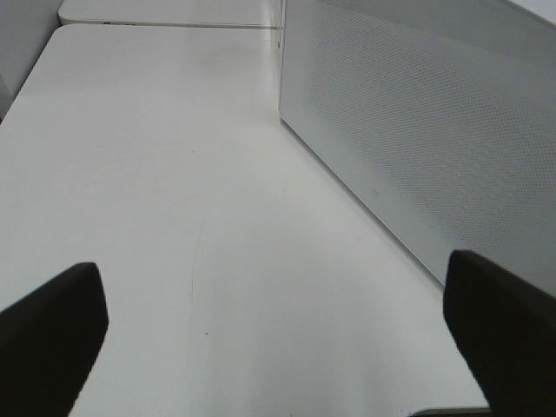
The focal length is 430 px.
Which one is less deep in the scene, pixel (327, 74) or pixel (97, 37)? pixel (327, 74)
How far off is pixel (17, 275) from whoever took this picture, in m? 0.393 m
Distance, pixel (304, 333) to pixel (234, 55), in m? 0.438 m
How much extra depth does pixel (136, 39) have over pixel (304, 333), in m? 0.298 m
